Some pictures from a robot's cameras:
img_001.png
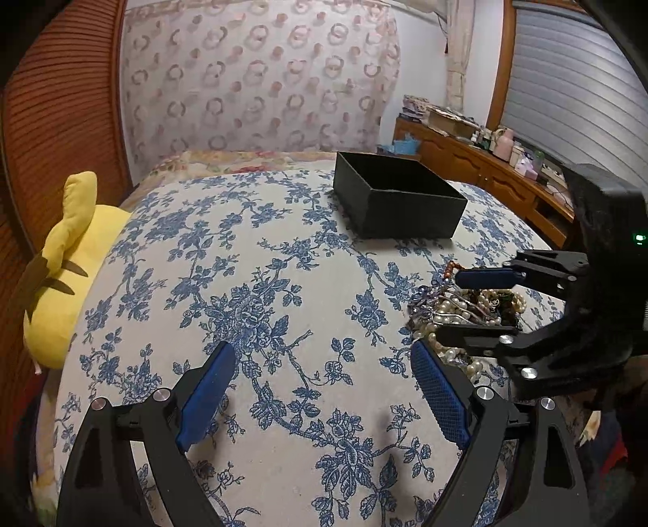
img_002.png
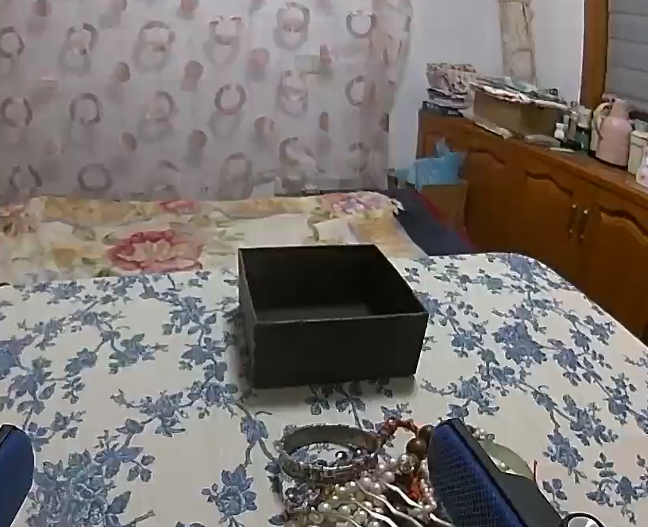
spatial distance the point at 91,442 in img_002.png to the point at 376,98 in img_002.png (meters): 2.250
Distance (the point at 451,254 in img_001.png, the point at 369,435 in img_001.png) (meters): 0.215
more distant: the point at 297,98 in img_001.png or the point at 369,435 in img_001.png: point at 297,98 in img_001.png
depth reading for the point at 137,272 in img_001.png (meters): 0.187
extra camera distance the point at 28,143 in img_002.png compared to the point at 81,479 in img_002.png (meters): 1.601
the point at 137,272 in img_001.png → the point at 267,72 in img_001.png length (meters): 2.014
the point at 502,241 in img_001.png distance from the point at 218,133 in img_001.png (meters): 2.066
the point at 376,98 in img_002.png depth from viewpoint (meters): 2.286
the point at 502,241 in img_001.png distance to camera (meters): 0.306
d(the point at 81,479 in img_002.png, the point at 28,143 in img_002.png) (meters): 2.090
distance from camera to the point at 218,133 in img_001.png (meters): 1.648
